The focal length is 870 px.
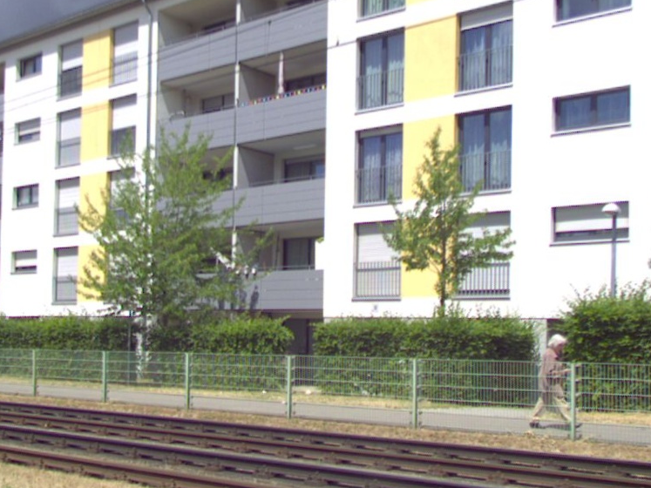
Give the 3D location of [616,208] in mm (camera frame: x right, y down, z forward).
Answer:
(6977, -799, 22166)

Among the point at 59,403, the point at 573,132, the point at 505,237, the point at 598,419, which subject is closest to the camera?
the point at 598,419

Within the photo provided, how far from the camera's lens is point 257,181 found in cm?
3024

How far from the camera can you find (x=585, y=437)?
12235 millimetres

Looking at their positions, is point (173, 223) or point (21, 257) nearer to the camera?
point (173, 223)

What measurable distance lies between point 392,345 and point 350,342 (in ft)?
3.59

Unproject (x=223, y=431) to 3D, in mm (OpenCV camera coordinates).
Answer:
(-1718, 3055, 14324)

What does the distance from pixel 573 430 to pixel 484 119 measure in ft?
42.3

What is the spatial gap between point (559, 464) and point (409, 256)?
393 inches

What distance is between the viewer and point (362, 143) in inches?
1054

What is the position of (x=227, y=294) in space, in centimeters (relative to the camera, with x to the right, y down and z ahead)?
(-276, 136, 2409)

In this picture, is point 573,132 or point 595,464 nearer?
point 595,464

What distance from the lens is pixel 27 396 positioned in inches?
774

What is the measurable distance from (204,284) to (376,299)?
5.08m

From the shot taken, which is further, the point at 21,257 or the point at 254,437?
the point at 21,257

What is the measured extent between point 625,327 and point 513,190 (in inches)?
269

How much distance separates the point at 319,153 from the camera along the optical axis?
98.4 ft

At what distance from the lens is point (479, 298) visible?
77.8 ft

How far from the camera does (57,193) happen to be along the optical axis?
35037mm

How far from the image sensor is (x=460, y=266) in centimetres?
2075

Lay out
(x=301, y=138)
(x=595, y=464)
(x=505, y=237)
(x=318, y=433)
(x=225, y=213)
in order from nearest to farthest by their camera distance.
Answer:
(x=595, y=464) → (x=318, y=433) → (x=505, y=237) → (x=225, y=213) → (x=301, y=138)

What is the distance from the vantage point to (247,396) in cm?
1931

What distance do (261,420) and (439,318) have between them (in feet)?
19.9
